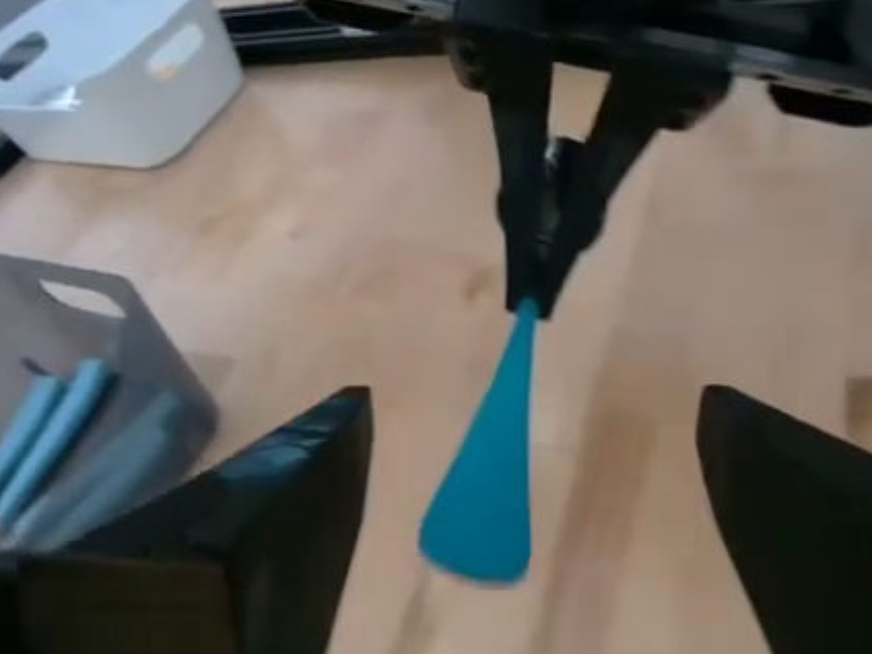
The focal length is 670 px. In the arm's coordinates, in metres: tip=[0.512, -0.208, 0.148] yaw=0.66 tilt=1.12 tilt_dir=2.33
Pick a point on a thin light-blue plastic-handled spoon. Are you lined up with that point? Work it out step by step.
Thin light-blue plastic-handled spoon: pixel (495, 471)
Spot straight below the gripper: below the picture
Error right in the picture ≈ -0.010 m
Error up in the picture ≈ 0.002 m
Picture right, in the arm's axes = (cos(yaw), sin(yaw)) = (cos(0.66), sin(0.66)) = (0.790, 0.613)
Picture up, in the arm's axes = (-sin(yaw), cos(yaw)) = (-0.613, 0.790)
Move = error right × picture right + error up × picture up = -0.010 × (0.790, 0.613) + 0.002 × (-0.613, 0.790) = (-0.009, -0.005) m
New position = tip + move = (0.512, -0.208) + (-0.009, -0.005) = (0.503, -0.213) m
Length of the move = √((-0.009)² + (-0.005)²) = 0.010 m
Lined up (within 0.02 m)? 0.010 < 0.02, so yes
